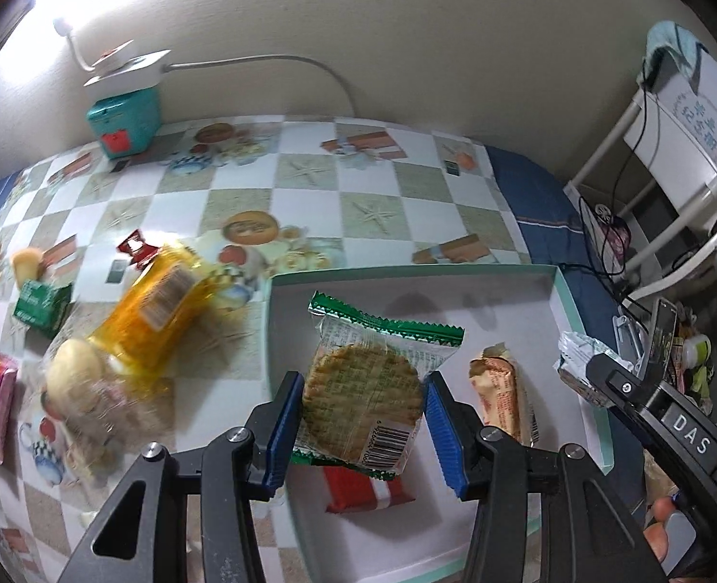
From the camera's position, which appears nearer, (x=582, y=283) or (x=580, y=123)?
(x=582, y=283)

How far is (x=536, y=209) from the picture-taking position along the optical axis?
0.36 metres

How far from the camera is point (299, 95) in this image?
0.32 metres

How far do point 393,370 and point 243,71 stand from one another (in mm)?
381

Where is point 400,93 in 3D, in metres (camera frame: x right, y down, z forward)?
(0.057, -0.272, 0.336)

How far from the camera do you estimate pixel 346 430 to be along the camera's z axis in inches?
4.17

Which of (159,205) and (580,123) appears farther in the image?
(580,123)

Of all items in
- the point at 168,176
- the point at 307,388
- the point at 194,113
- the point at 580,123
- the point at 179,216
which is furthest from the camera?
the point at 580,123

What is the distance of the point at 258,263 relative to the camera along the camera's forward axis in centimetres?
23.3

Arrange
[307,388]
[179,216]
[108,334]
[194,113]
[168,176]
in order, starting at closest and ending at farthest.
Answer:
[307,388]
[108,334]
[179,216]
[168,176]
[194,113]

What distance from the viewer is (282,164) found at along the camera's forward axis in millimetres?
293

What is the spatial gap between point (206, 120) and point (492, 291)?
40.8 centimetres

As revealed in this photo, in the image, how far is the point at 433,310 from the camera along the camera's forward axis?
0.24 metres

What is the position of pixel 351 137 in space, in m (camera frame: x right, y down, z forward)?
(-0.009, -0.190, 0.330)

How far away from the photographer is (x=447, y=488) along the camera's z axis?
0.18 meters

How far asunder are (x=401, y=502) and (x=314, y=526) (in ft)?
0.20

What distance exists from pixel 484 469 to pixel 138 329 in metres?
0.20

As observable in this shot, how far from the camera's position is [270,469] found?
66mm

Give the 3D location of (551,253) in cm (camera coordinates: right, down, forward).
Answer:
(25.0, -5.1, 32.2)

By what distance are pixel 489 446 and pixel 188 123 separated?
0.45 metres

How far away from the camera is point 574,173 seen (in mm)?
463

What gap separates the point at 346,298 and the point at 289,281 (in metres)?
0.05

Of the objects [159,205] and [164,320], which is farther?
[159,205]
